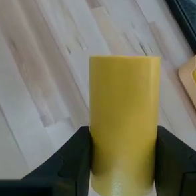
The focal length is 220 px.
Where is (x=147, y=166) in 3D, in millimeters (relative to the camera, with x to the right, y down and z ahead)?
(20, 29, 90)

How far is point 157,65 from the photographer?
0.09 m

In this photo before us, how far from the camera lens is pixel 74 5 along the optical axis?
1.317 ft

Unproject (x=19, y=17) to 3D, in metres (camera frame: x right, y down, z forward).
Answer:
(-0.125, -0.128, 0.343)

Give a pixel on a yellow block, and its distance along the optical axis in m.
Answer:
(123, 123), 0.084 m

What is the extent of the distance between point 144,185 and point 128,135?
0.93 inches

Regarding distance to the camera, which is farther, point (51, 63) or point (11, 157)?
point (51, 63)

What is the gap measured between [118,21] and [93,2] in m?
0.06

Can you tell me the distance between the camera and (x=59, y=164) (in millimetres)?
67

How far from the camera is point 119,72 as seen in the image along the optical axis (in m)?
0.08

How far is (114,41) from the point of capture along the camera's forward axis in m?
0.42

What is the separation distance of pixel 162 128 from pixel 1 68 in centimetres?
27.2

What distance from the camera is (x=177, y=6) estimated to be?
0.53 meters

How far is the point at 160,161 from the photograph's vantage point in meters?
0.08

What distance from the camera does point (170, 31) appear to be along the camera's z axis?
512mm

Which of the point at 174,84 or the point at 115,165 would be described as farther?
the point at 174,84

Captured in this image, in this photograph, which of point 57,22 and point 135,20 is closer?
point 57,22
